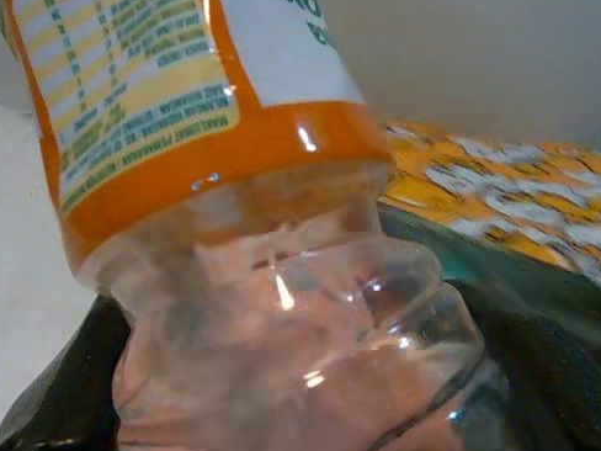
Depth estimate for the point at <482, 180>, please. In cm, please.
88.3 centimetres
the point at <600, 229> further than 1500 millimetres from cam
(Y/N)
N
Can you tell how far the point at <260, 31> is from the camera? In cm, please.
6.6 centimetres
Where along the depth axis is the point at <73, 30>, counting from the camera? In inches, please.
2.6 inches
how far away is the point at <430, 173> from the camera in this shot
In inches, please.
34.1 inches
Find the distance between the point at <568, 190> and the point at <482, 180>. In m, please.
0.163 metres
